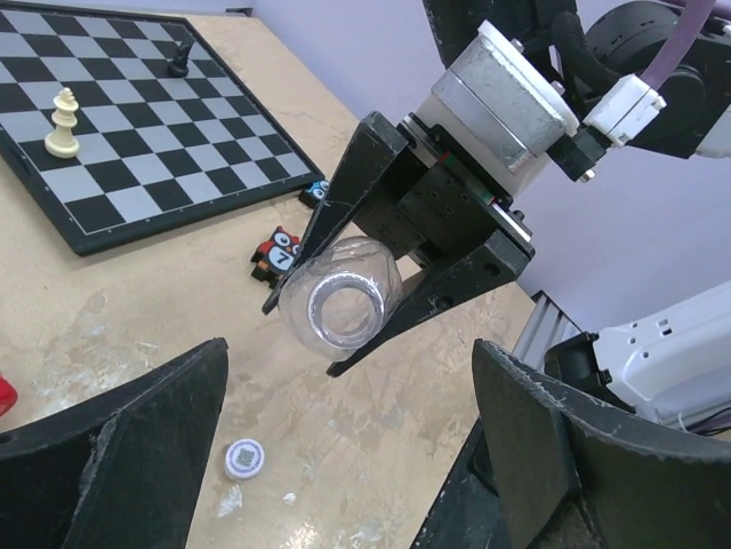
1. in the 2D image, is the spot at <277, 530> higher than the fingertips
No.
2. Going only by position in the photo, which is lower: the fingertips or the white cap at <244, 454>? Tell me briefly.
The white cap at <244, 454> is lower in the photo.
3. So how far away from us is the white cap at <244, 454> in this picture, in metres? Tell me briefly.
About 0.346 m from the camera.
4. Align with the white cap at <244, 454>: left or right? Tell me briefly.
From what I can see, left.
